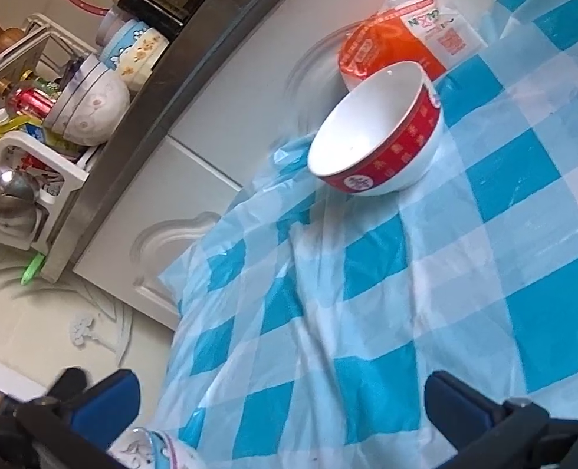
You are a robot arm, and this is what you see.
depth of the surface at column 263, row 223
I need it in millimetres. Depth: 457 mm.
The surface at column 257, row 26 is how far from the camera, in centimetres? 39.6 cm.
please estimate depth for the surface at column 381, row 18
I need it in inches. Depth: 12.7 in.
